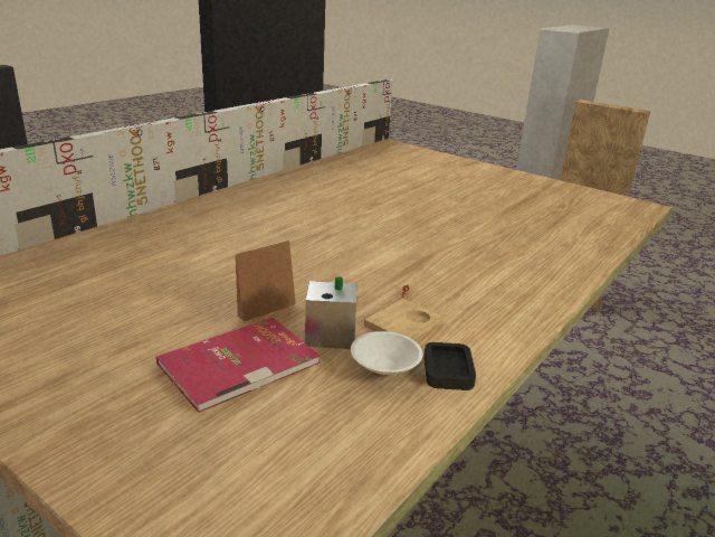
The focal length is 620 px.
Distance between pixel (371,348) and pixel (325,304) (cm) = 9
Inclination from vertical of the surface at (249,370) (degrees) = 90
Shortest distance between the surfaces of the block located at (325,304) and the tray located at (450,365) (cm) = 10
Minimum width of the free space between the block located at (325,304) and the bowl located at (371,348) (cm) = 1
